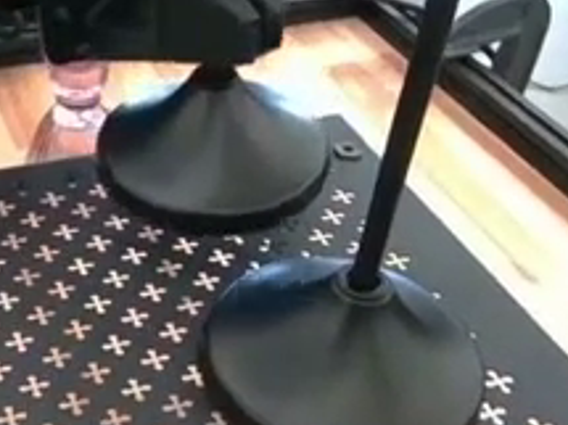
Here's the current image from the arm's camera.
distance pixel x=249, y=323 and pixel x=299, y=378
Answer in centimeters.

The distance is about 2 centimeters.

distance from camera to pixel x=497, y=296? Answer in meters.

Pixel x=497, y=296 sits about 0.26 meters away.

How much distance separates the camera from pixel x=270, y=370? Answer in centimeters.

That's 20 centimeters.

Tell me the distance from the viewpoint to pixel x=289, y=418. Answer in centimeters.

Maybe 20 centimeters.

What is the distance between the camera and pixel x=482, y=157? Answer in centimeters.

About 57 centimeters.

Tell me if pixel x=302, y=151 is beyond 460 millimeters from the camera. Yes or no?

no

